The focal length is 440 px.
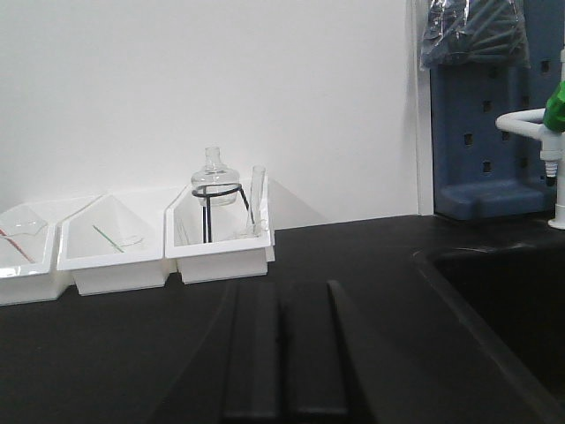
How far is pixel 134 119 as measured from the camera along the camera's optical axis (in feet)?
2.660

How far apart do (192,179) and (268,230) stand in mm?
155

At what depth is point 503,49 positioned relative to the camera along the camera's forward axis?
2.454 feet

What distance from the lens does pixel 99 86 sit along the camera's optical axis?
79.4cm

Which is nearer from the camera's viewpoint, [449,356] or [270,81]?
[449,356]

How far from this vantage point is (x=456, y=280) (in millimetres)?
633

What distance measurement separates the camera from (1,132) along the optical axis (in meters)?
0.806

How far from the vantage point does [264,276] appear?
0.647 m

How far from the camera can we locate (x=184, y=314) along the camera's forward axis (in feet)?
1.830

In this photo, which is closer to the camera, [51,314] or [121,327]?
[121,327]

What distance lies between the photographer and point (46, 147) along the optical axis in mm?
816

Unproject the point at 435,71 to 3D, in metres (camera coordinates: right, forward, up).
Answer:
(0.279, 0.802, 0.232)

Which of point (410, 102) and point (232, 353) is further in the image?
point (410, 102)

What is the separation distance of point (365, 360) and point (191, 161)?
0.785 metres

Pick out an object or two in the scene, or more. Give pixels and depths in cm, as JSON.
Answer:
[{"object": "sink", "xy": [503, 301], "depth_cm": 61.9}]

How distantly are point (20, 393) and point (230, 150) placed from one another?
51.4 centimetres

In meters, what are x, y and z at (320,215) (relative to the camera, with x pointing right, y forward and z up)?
(0.074, 0.869, -0.035)

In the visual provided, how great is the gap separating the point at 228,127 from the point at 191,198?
15.2 centimetres
